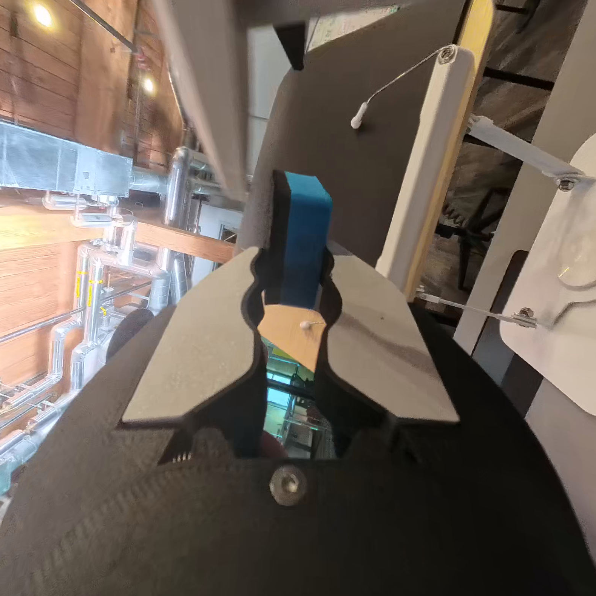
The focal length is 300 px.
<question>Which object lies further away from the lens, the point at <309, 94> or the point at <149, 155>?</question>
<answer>The point at <149, 155>.</answer>
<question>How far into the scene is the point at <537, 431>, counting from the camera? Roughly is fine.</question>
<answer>29cm.</answer>
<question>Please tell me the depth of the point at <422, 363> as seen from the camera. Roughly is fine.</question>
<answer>8cm.</answer>
